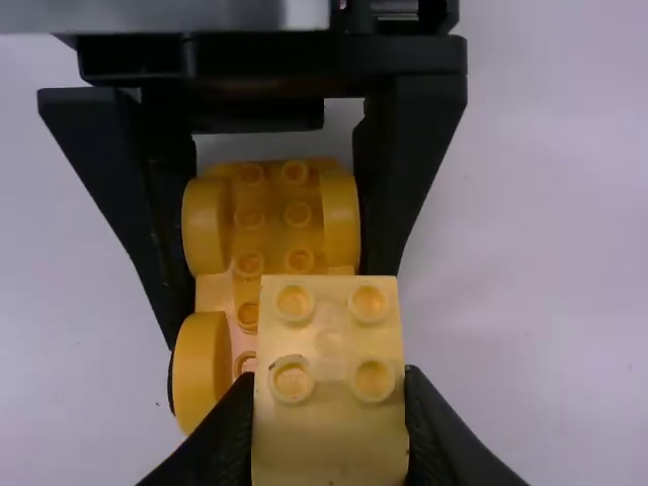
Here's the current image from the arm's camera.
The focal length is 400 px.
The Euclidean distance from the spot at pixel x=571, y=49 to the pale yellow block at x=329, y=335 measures 200 millimeters.
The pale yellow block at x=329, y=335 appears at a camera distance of 90 millimeters.
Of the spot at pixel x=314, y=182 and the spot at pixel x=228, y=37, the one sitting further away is the spot at pixel x=314, y=182.
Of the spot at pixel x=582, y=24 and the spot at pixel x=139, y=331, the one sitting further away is the spot at pixel x=582, y=24.
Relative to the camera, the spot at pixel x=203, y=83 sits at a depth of 99 millimeters.
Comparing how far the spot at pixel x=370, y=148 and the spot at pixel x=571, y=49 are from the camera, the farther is the spot at pixel x=571, y=49.
